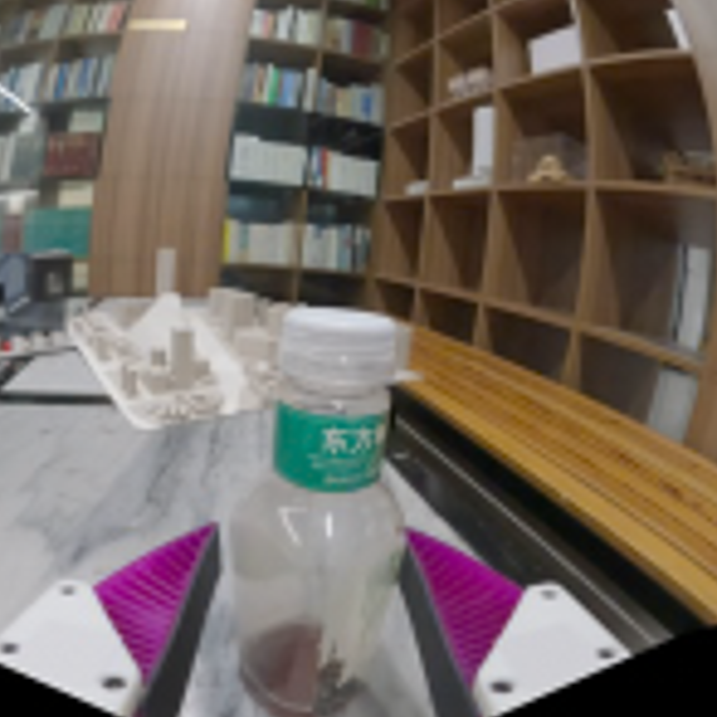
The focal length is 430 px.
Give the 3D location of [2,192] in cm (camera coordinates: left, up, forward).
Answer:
(202.0, 100.5, 166.7)

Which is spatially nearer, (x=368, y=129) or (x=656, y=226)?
(x=656, y=226)

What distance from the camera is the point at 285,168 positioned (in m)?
2.318

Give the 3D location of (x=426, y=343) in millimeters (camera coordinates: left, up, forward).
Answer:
(-269, 58, 1656)

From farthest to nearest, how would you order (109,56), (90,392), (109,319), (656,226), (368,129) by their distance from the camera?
(368,129)
(109,56)
(656,226)
(109,319)
(90,392)

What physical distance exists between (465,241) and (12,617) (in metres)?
2.449

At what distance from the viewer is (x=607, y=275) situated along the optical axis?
132.2 cm

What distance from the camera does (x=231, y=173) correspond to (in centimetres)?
219.7

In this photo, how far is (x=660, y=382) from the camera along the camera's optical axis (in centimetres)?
165.8

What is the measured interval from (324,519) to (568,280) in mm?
2140

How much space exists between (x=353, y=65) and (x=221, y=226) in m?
1.483

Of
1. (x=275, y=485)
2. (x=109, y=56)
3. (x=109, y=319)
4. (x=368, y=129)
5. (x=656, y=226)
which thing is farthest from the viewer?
(x=368, y=129)

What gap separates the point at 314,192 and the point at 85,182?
4.619ft

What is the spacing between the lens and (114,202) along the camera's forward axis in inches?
77.83

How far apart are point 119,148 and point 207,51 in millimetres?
798

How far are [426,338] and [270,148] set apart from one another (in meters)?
1.466

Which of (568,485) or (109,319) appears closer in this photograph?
(568,485)

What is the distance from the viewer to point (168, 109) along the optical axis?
1.944 meters

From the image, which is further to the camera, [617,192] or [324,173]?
[324,173]

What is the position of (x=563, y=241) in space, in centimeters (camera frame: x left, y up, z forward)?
(-104.8, 58.7, 192.0)

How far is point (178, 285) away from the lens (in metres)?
2.229

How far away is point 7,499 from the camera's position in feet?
0.895

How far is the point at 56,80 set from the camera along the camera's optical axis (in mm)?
1585
